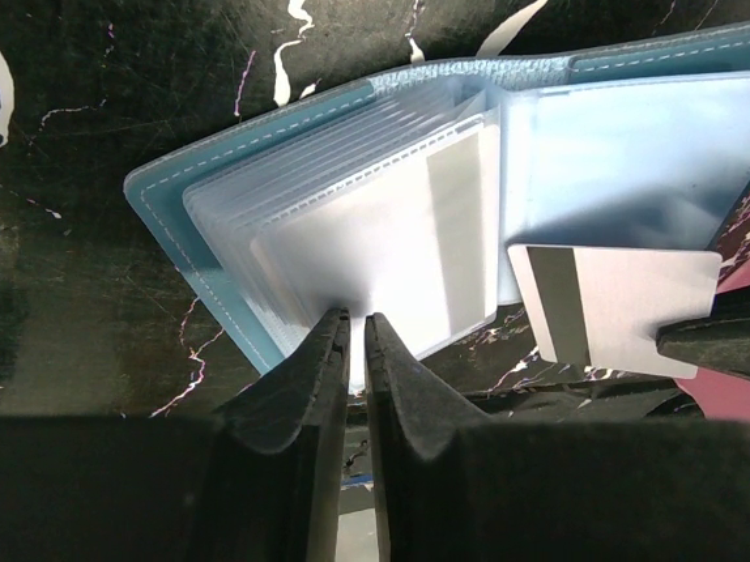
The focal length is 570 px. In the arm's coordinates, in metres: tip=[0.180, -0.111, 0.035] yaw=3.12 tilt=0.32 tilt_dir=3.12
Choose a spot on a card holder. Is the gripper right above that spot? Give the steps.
Card holder: pixel (197, 214)
Where the gripper would land: (326, 250)
Offset right in the image ≈ -0.031 m
Offset up in the image ≈ 0.041 m
Image right, in the arm's axes = (cos(yaw), sin(yaw)) = (cos(3.12), sin(3.12)) = (-1.000, 0.022)
Image up, in the arm's axes = (-sin(yaw), cos(yaw)) = (-0.022, -1.000)
Move = offset right · image right + offset up · image up = -0.031 · (-1.000, 0.022) + 0.041 · (-0.022, -1.000) = (0.030, -0.042) m
Goal = tip + move = (0.180, -0.111) + (0.030, -0.042) = (0.210, -0.153) m
Distance to move = √(0.030² + (-0.042)²) = 0.052 m
Lined up (within 0.02 m)? 0.052 ≥ 0.02, so no
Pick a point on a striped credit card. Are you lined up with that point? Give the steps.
Striped credit card: pixel (623, 309)
Where the gripper would land: (326, 250)
Offset right in the image ≈ 0.086 m
Offset up in the image ≈ -0.020 m
Image right, in the arm's axes = (cos(yaw), sin(yaw)) = (cos(3.12), sin(3.12)) = (-1.000, 0.022)
Image up, in the arm's axes = (-sin(yaw), cos(yaw)) = (-0.022, -1.000)
Move = offset right · image right + offset up · image up = 0.086 · (-1.000, 0.022) + (-0.020) · (-0.022, -1.000) = (-0.086, 0.022) m
Goal = tip + move = (0.180, -0.111) + (-0.086, 0.022) = (0.094, -0.089) m
Distance to move = √((-0.086)² + 0.022²) = 0.089 m
Lined up (within 0.02 m)? 0.089 ≥ 0.02, so no
